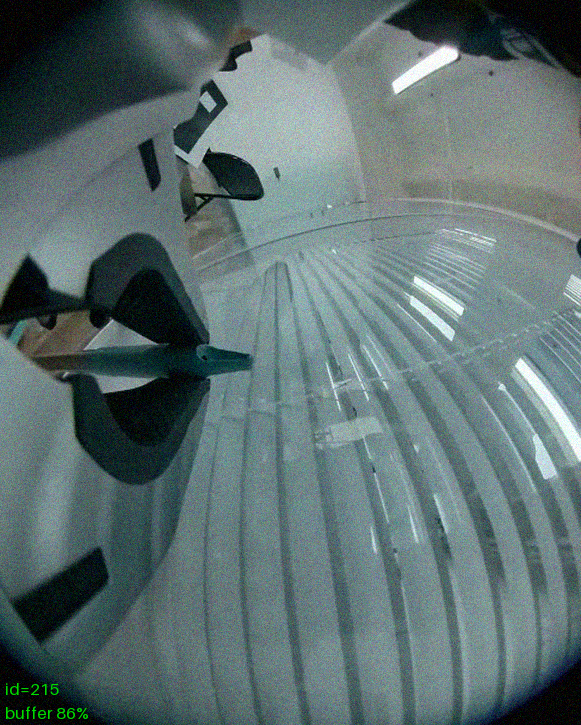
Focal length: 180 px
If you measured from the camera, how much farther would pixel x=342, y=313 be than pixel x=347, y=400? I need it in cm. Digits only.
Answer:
7.4
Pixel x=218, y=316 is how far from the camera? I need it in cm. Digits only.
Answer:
28.6
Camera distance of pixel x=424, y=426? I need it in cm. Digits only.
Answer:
8.3
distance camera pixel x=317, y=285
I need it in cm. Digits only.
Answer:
26.5
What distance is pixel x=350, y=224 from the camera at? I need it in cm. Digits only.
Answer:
45.7
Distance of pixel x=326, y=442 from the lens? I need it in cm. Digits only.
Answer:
9.7
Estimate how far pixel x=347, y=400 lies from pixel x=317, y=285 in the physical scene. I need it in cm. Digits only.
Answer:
21.0
